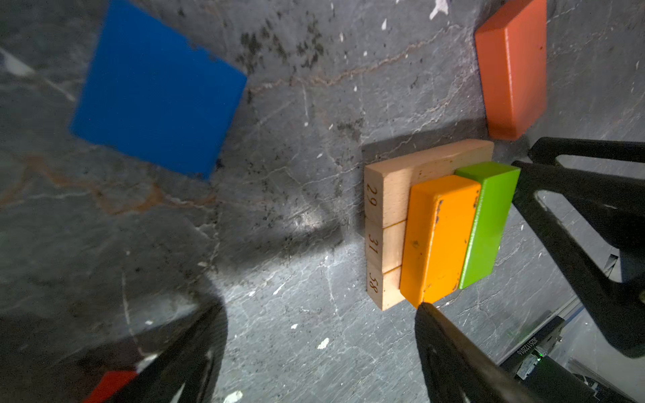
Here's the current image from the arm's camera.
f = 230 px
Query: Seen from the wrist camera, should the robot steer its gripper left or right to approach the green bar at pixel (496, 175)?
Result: Right.
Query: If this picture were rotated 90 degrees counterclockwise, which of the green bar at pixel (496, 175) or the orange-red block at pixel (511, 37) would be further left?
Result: The orange-red block.
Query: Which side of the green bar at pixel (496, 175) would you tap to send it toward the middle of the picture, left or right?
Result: Right.
